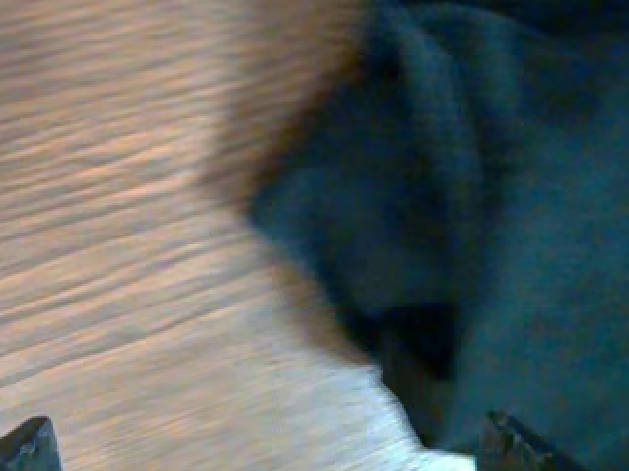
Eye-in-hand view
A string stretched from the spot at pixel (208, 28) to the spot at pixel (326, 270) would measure 6 centimeters.
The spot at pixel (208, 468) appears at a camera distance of 17 centimeters.
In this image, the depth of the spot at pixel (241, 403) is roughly 17 centimeters.
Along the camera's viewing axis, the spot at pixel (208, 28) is 14 centimeters out.
